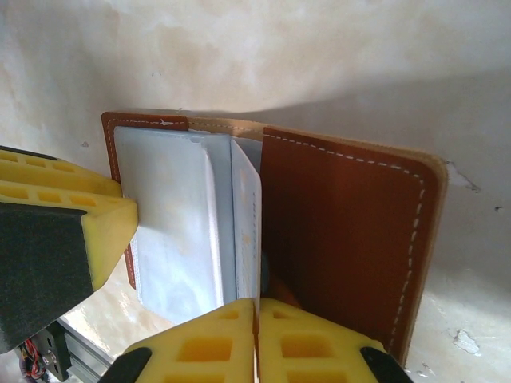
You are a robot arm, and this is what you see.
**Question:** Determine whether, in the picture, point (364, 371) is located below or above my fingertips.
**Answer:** Point (364, 371) appears below the fingertips in the picture.

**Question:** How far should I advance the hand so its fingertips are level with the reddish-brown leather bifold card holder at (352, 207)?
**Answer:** 0.6 inches more.

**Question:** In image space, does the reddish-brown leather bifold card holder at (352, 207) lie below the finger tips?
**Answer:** No.

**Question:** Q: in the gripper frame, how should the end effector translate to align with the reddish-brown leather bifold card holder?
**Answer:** Adjust 1.1 inches to the right and 1.1 inches up.

